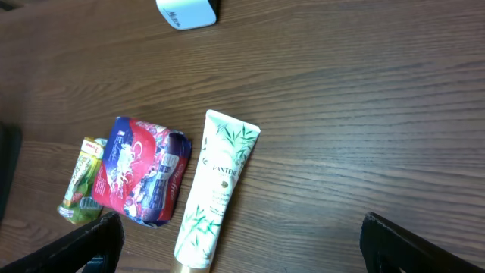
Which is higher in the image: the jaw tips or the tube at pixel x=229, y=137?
the tube at pixel x=229, y=137
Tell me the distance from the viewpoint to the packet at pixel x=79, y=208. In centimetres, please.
about 37.8 centimetres
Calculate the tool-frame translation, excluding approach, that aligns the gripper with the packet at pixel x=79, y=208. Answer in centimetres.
left: 25.0 centimetres / down: 18.9 centimetres
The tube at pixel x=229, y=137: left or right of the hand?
left
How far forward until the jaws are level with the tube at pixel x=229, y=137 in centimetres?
about 20.3 centimetres
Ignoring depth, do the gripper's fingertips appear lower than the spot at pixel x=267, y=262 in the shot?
no
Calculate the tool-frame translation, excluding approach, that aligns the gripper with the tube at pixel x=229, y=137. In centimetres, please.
left: 1.4 centimetres / down: 5.7 centimetres
